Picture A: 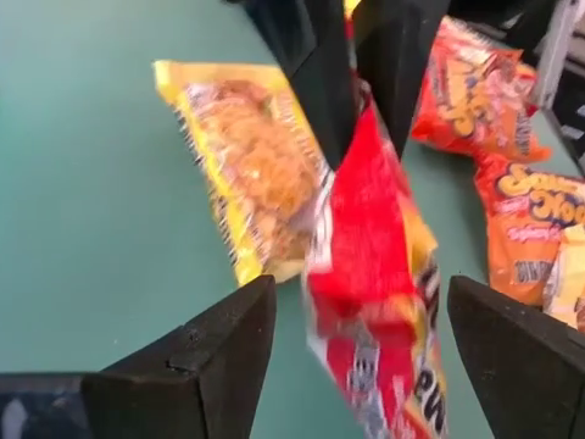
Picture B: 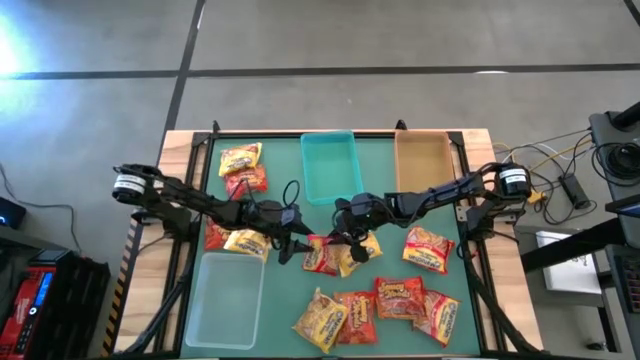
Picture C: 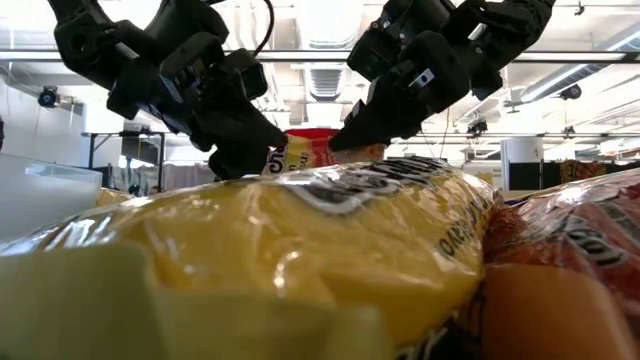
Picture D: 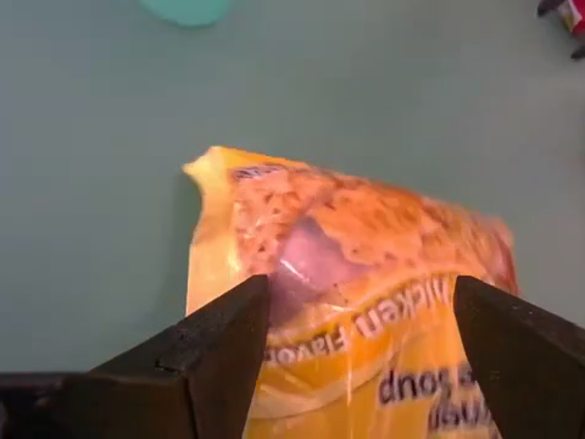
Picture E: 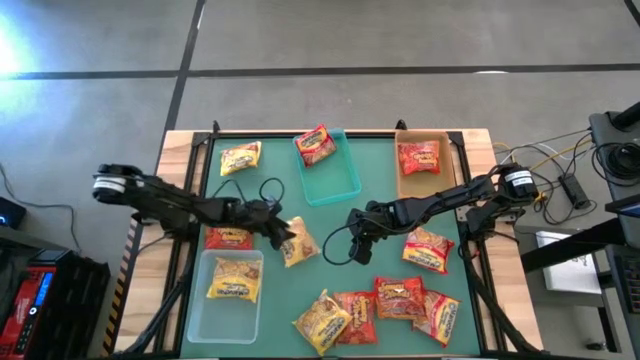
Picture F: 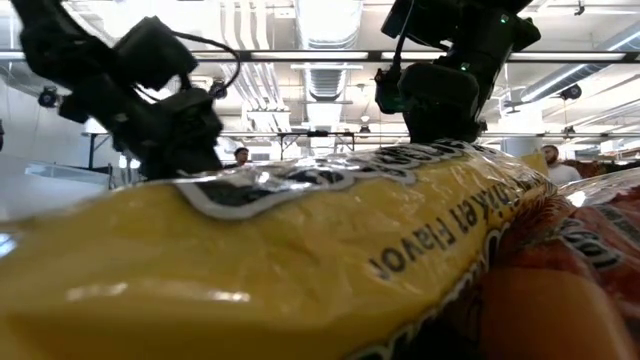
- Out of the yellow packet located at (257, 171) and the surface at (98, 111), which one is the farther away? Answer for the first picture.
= surface at (98, 111)
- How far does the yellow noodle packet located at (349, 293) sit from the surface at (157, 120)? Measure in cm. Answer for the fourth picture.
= 8.7
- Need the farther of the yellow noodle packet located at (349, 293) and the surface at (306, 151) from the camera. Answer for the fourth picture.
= surface at (306, 151)
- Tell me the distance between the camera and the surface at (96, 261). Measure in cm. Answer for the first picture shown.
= 17.8
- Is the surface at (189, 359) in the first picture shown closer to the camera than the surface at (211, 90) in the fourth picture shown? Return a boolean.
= true
